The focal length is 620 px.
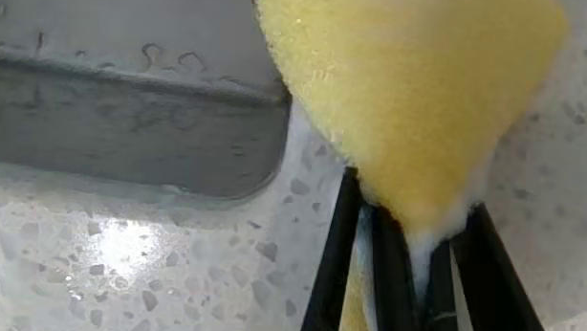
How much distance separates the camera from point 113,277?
130 mm

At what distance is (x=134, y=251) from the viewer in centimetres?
12.9

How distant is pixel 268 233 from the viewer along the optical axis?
4.99 inches

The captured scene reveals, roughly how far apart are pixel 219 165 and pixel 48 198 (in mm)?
35

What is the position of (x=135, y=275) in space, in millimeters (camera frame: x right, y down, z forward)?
(-32, 23, 130)

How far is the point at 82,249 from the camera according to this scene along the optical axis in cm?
12.9

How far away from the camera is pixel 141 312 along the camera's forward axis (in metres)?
0.13

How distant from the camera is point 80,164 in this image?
13.4cm

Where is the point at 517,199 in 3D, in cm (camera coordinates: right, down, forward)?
(4.7, 0.7, 12.6)

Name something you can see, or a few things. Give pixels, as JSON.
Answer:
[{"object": "sponge", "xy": [412, 61]}]

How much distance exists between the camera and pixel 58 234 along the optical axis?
0.13 metres

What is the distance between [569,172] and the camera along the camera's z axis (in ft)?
0.41
